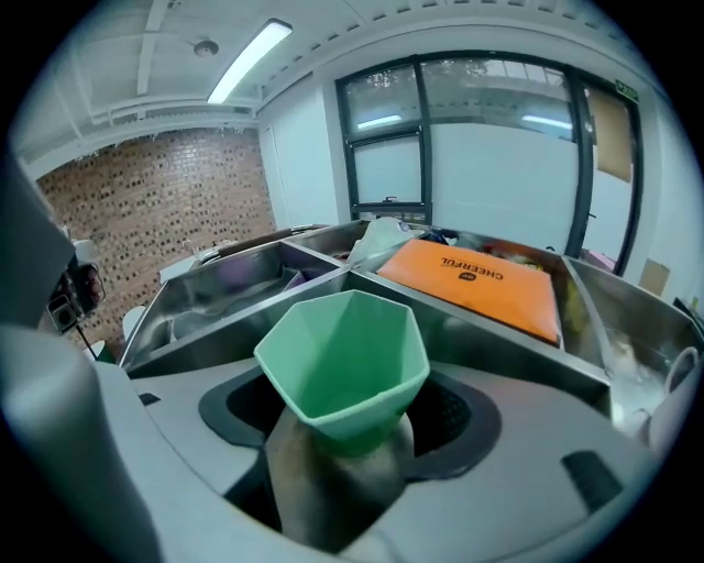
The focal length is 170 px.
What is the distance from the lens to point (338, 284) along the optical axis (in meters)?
0.160

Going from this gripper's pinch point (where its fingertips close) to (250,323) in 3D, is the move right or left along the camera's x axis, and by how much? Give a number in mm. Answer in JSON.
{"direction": "left", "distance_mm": 72}

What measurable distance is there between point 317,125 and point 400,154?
1014 mm

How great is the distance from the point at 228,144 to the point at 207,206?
0.964 metres

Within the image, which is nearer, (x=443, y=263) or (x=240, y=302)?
(x=443, y=263)

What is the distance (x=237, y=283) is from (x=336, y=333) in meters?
0.294

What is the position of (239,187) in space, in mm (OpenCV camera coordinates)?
(-1656, -1318, 2016)

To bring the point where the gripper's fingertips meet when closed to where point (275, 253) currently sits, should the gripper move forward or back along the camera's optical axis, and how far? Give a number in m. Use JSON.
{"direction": "forward", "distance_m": 0.214}

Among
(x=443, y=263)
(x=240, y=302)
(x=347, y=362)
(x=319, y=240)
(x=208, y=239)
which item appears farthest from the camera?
(x=208, y=239)

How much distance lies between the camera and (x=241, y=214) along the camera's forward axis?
7.080 feet

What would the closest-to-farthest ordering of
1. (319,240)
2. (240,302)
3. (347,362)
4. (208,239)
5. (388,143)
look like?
(347,362) < (240,302) < (319,240) < (388,143) < (208,239)

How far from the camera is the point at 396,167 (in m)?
1.619

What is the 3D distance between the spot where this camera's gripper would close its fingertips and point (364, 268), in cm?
8.9

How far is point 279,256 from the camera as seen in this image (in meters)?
0.329

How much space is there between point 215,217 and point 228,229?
25.9 cm

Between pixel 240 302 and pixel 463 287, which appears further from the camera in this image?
pixel 240 302

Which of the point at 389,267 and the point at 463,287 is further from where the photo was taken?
the point at 389,267

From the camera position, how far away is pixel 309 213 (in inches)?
85.46

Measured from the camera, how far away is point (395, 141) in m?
1.475

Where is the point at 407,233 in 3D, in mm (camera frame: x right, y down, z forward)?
(104, -78, 290)

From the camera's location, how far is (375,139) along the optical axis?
5.040 feet

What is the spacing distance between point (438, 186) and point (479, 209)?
486 mm

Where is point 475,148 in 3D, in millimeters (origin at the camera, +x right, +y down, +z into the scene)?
(1196, -1218, 1122)

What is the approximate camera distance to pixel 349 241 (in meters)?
0.430

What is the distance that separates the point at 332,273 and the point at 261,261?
0.217 meters

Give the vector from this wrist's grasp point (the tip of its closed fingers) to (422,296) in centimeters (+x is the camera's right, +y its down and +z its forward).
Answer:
(6.1, -3.8, 1.0)

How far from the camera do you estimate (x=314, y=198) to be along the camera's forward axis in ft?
6.604
